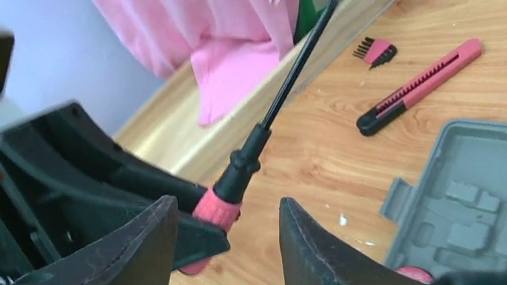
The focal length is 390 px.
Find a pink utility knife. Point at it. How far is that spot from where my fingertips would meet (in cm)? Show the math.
Where the fingertips would meet: at (227, 208), depth ~ 14.9 cm
Pink utility knife: at (406, 96), depth ~ 44.0 cm
Ahead = object depth - fingertip depth = 44.0 - 14.9 = 29.1 cm
Right of the fingertips ~ 19.0 cm
Down from the fingertips ~ -8.8 cm
Straight-line distance = sqrt(ahead**2 + right**2 + down**2) = sqrt(29.1**2 + 19.0**2 + (-8.8)**2) = 35.9 cm
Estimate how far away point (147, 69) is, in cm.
80.6
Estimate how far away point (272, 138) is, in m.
0.561
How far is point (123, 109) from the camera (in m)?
0.797
